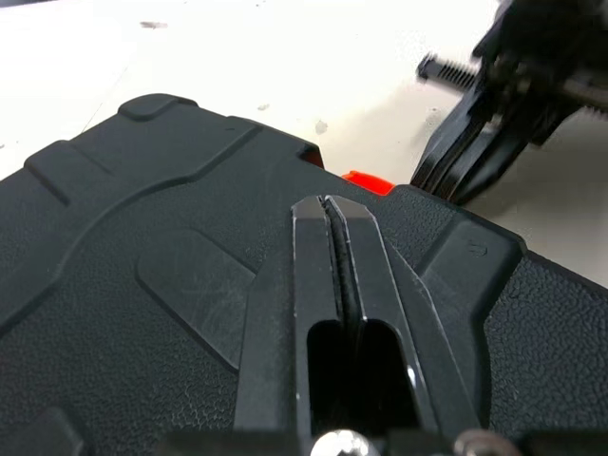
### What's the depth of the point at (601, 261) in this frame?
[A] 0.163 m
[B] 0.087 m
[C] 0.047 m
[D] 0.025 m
A

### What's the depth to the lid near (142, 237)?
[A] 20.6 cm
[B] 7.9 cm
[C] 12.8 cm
C

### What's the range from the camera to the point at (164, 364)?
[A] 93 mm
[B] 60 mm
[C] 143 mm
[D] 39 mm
A

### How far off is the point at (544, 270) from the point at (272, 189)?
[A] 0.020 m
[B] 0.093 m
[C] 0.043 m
B

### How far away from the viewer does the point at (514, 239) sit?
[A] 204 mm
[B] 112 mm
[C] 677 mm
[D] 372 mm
B

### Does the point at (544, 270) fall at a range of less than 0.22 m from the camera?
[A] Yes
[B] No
A

